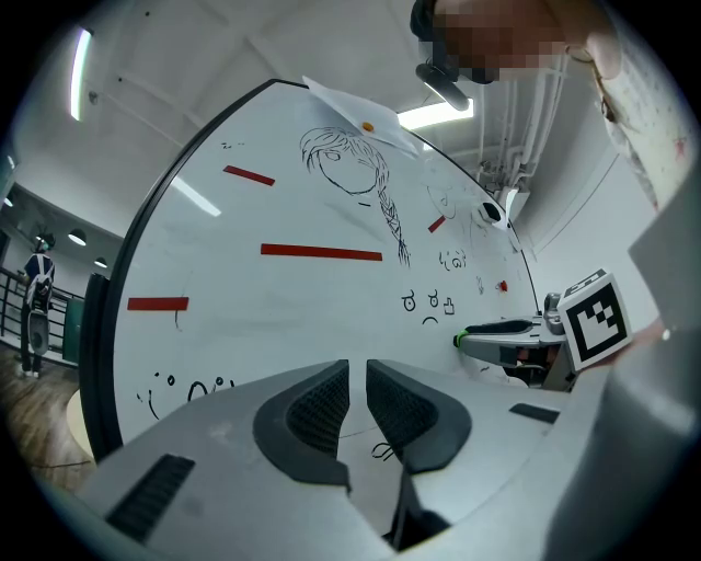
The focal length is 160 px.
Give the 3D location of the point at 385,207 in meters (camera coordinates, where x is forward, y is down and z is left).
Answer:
(0.223, -0.105, -0.046)

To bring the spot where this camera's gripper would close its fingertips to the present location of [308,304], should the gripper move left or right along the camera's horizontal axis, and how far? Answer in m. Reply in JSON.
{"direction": "left", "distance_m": 0.047}

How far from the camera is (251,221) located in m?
0.140

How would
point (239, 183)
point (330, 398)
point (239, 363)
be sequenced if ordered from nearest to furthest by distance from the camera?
1. point (330, 398)
2. point (239, 363)
3. point (239, 183)

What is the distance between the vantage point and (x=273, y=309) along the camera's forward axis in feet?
0.420

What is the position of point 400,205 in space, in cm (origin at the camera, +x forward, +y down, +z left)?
(24.2, -11.8, -7.4)

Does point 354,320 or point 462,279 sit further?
point 462,279

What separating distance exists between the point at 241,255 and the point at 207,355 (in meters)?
0.087

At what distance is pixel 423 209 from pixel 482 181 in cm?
297.3

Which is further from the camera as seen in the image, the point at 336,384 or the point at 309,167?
the point at 309,167

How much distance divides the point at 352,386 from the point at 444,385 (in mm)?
92

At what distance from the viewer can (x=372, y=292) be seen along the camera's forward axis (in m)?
0.173

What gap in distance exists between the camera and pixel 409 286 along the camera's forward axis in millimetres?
197

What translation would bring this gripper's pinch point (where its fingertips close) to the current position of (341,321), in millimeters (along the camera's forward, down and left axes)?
(39, -16, 19)

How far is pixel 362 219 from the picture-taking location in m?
0.197

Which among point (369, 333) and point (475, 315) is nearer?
point (369, 333)

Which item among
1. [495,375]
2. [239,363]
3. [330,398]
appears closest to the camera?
[330,398]

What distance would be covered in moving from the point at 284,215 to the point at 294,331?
0.376 ft

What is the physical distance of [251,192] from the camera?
147mm

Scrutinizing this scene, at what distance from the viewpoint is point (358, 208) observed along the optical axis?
0.660 ft

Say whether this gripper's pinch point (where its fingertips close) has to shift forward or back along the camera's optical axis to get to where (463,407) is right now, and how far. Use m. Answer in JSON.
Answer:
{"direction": "back", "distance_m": 0.061}

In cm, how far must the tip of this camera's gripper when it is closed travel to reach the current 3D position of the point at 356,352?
3.9

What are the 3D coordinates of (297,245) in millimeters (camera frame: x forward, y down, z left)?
(153, -33, 54)

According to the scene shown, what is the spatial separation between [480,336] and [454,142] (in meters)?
2.861

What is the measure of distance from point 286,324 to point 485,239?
19.94 inches

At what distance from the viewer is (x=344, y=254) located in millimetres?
172

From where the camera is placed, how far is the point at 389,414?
0.082 metres
